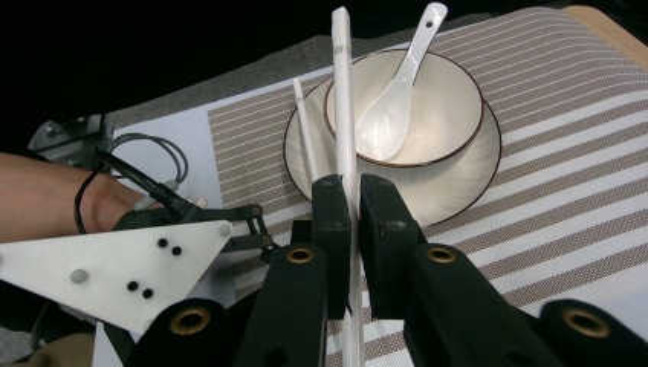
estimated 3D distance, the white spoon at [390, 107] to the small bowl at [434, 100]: 1.4in.
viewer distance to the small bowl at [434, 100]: 10.8in.
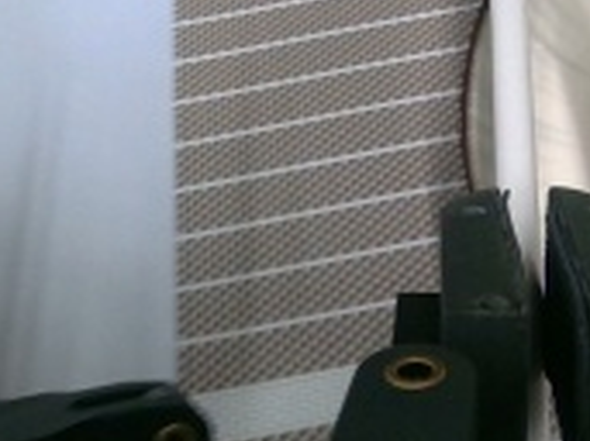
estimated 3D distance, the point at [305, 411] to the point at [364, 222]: 1.7in.
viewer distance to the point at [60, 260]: 7.6in.
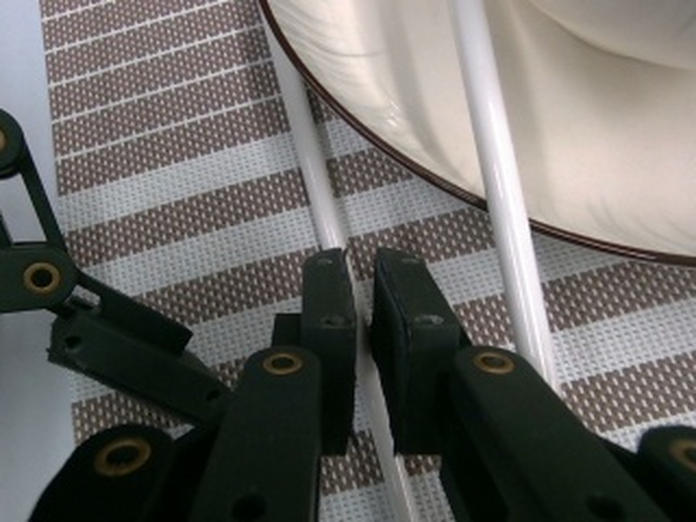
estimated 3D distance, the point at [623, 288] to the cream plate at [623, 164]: 1.1in.
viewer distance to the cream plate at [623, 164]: 4.4in.
